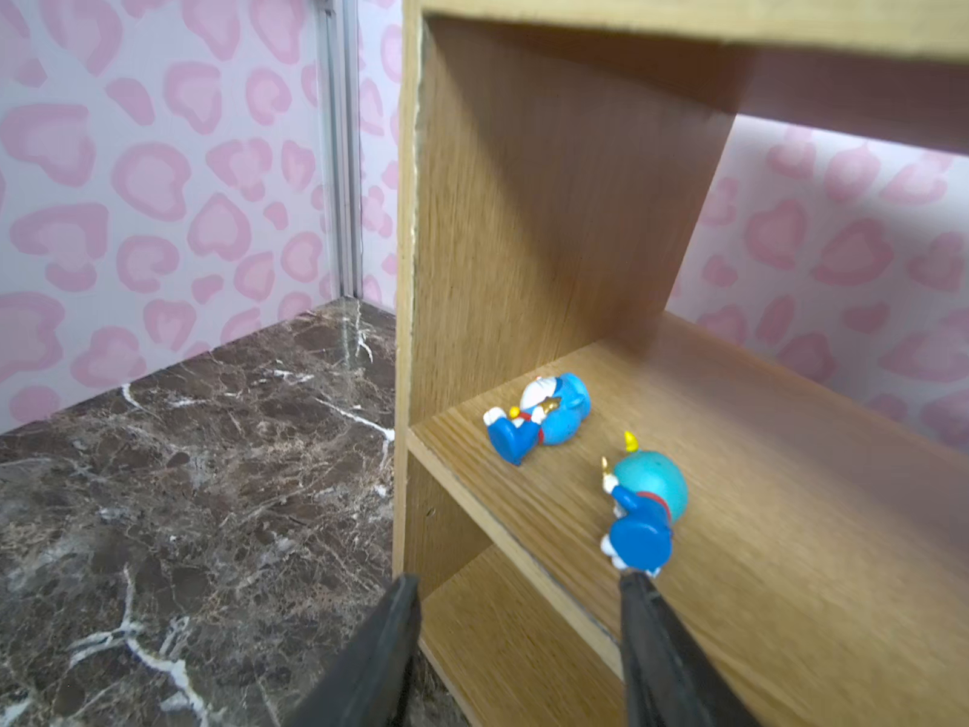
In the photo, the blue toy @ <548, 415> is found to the right of the gripper.
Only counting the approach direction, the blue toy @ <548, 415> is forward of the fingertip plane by 8.3 centimeters.
